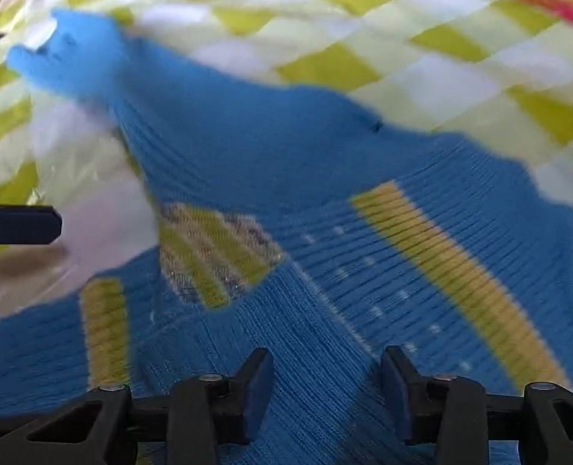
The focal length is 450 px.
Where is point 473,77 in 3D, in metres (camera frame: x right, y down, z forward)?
(0.126, -0.108, 0.276)

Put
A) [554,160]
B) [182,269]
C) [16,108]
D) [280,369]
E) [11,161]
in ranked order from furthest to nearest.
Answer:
[16,108]
[11,161]
[554,160]
[182,269]
[280,369]

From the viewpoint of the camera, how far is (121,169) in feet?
0.802

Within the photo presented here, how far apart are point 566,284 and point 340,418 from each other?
4.78 inches

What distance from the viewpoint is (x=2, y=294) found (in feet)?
0.638

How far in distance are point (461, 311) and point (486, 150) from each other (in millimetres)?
101

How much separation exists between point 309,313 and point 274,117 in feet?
0.392

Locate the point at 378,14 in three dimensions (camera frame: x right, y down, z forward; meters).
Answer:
(0.078, -0.196, 0.360)

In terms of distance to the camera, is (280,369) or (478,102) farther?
(478,102)

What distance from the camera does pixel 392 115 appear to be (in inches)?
10.23

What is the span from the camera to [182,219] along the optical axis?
204mm

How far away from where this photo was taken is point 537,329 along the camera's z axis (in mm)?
168

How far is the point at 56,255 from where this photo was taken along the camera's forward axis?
20.9 cm

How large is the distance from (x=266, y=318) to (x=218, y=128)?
11.8cm

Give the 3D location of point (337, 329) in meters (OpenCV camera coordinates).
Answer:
(0.020, 0.039, 0.177)

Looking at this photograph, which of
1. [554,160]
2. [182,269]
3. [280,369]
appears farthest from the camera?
[554,160]

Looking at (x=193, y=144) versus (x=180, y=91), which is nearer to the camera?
(x=193, y=144)

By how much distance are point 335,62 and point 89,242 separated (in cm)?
20.2

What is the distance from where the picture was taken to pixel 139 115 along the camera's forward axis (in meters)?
0.248

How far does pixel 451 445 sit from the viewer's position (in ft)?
0.205

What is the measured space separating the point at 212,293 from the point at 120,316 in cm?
4.2

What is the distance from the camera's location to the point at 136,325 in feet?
0.595

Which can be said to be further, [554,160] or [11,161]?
[11,161]
